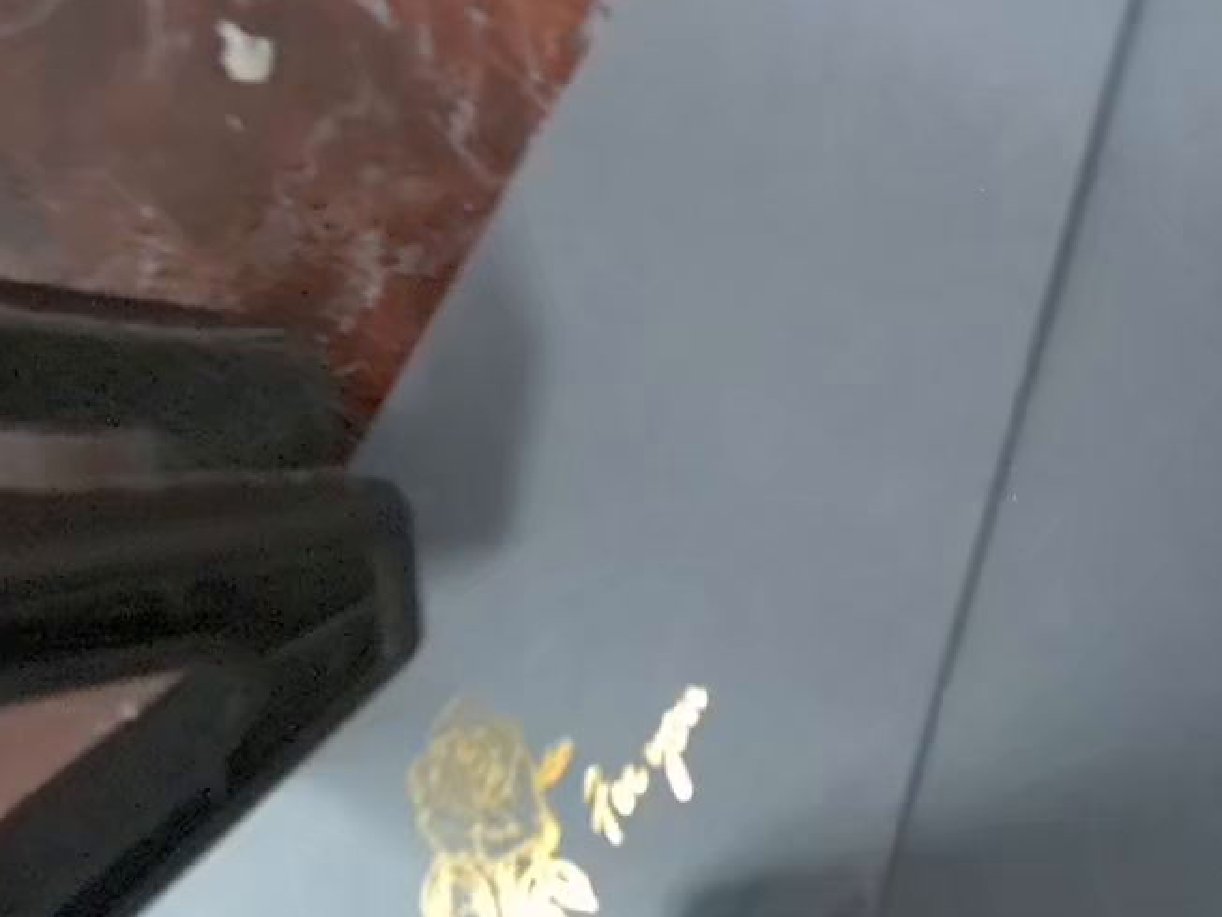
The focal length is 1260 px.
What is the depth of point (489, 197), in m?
0.105
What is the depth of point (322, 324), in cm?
11.3
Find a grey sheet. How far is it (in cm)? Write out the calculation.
Location: (685, 444)
Endpoints: (479, 251), (974, 536)
Apparent size = √((974 − 479)² + (536 − 251)²) = 571 px
True size ≈ 4.5 cm
Distance = focal length × true size / apparent size = 1260 × 4.5 / 571 = 9.9 cm
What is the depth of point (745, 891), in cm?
9.5
